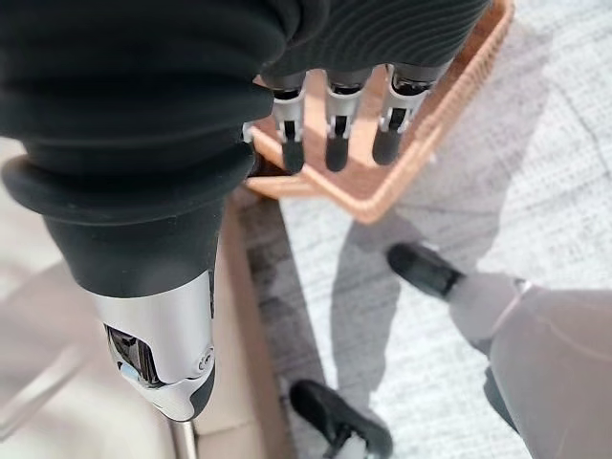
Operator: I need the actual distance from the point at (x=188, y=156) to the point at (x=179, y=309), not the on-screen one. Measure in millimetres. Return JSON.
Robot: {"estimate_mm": 33}
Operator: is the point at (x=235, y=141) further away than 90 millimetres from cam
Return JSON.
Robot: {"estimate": false}
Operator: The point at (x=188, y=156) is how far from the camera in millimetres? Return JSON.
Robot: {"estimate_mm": 51}
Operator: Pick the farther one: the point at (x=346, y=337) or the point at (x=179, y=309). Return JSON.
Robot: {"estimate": "point at (x=346, y=337)"}
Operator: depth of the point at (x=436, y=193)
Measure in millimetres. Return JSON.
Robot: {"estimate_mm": 578}
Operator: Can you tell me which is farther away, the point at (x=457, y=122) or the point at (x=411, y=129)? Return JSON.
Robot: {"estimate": "point at (x=457, y=122)"}
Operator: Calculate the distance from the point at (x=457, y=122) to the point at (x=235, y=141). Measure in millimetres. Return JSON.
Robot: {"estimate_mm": 647}
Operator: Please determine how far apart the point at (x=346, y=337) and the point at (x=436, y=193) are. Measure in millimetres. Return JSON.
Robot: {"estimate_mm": 326}
